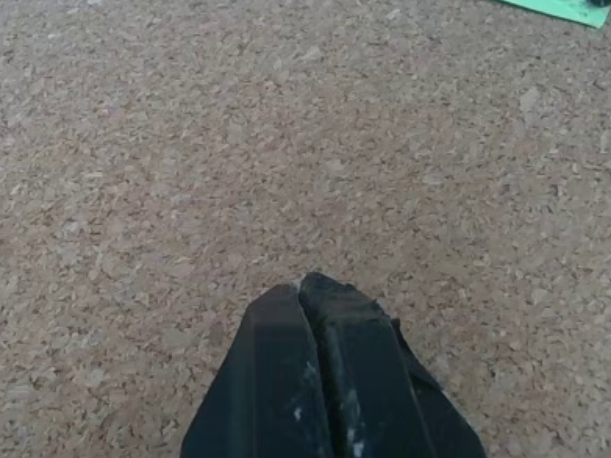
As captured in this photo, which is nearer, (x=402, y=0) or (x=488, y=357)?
(x=488, y=357)

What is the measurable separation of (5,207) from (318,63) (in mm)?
76

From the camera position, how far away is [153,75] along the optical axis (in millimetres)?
140

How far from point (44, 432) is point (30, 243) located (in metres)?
0.038

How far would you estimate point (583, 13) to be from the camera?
0.155 meters

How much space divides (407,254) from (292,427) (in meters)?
0.057

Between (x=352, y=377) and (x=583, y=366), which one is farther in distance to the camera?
(x=583, y=366)

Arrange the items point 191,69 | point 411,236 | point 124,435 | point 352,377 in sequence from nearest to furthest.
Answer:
point 352,377 < point 124,435 < point 411,236 < point 191,69

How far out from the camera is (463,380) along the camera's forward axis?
0.098 metres

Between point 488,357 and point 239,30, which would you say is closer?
point 488,357

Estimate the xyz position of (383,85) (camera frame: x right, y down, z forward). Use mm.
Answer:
(17, -32, 139)

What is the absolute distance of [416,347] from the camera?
0.333 ft

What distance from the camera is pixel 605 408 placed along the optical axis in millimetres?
96

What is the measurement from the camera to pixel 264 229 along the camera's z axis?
11.5cm

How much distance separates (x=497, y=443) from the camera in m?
0.092

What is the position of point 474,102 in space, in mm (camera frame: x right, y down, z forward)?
(36, -27, 136)

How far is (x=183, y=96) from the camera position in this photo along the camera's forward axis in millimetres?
136

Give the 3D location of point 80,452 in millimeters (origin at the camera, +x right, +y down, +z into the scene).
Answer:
(-34, 34, 89)

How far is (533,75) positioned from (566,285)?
0.055 meters

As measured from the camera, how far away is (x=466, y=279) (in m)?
0.109

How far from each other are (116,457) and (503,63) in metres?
0.117

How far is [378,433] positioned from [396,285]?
49 millimetres

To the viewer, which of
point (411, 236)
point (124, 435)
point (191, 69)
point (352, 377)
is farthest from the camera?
point (191, 69)
